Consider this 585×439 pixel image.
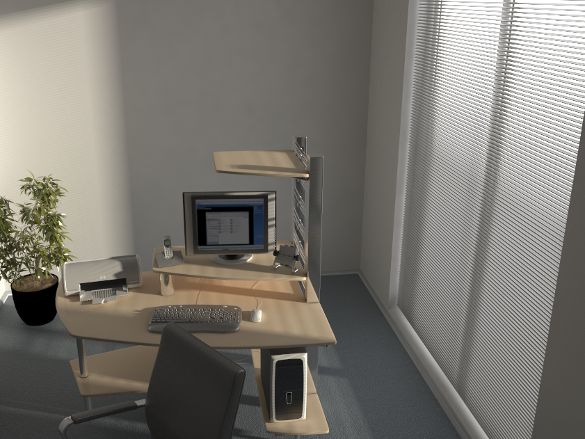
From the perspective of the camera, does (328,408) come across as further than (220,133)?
No

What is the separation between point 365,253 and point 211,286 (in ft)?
6.75

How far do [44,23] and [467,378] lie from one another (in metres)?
3.74

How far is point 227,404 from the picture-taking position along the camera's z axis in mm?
2273

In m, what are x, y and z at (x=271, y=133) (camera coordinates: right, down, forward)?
(-0.17, -0.70, 4.99)

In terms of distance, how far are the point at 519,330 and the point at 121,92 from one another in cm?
330

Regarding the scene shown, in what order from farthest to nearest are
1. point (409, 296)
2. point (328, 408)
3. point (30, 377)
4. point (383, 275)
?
point (383, 275)
point (409, 296)
point (30, 377)
point (328, 408)

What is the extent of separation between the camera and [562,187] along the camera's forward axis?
2.56 m

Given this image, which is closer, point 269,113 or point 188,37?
point 188,37

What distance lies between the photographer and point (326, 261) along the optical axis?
17.9ft

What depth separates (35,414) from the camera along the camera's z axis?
3.65 meters

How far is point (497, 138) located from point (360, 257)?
8.46 ft

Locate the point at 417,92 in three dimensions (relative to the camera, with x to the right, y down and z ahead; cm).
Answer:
(85, -86, 418)

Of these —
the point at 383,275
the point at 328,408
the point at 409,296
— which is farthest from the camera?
the point at 383,275

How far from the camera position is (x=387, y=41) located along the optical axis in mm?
4493

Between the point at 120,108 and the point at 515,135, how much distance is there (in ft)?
9.91

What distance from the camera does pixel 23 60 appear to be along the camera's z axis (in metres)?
4.49

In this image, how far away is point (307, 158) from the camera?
3206 mm

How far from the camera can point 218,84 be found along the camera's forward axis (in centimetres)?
479

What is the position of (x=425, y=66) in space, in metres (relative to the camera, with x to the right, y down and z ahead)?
(0.86, -0.99, 3.96)

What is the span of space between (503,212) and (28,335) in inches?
133

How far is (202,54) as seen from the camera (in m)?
4.69
